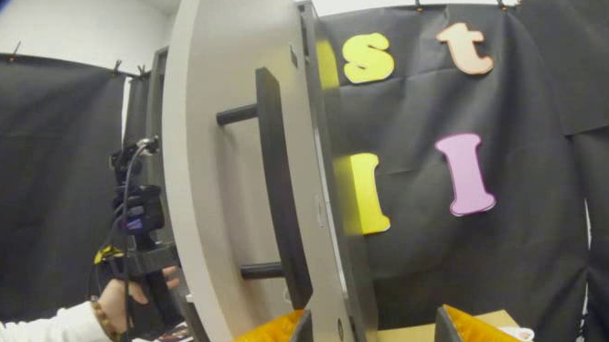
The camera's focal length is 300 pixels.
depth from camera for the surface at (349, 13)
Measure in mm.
1157 millimeters
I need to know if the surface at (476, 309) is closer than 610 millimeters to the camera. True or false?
false
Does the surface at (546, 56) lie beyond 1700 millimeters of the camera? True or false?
false
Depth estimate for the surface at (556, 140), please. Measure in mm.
755 millimeters
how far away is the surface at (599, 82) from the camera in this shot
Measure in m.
0.522 meters
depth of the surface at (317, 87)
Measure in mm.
498 millimeters
